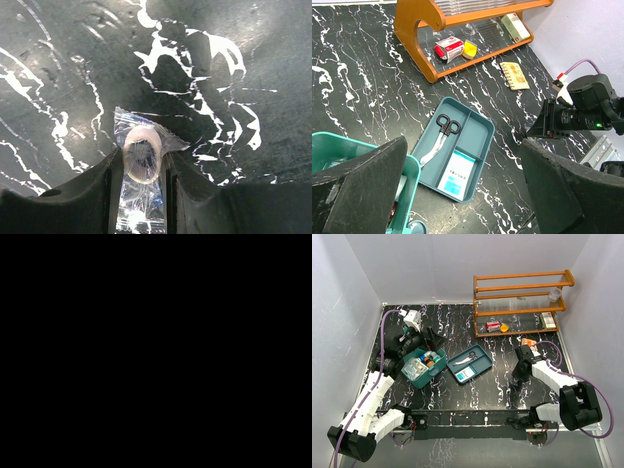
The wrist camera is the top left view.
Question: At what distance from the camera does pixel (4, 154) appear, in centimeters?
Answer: 16.9 centimeters

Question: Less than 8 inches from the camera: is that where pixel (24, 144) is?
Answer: yes

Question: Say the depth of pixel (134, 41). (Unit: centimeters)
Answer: 12.0 centimeters

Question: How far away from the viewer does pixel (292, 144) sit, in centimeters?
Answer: 14.1 centimeters

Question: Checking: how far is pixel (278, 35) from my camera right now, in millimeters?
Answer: 113 millimeters

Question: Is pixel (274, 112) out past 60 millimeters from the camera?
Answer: yes

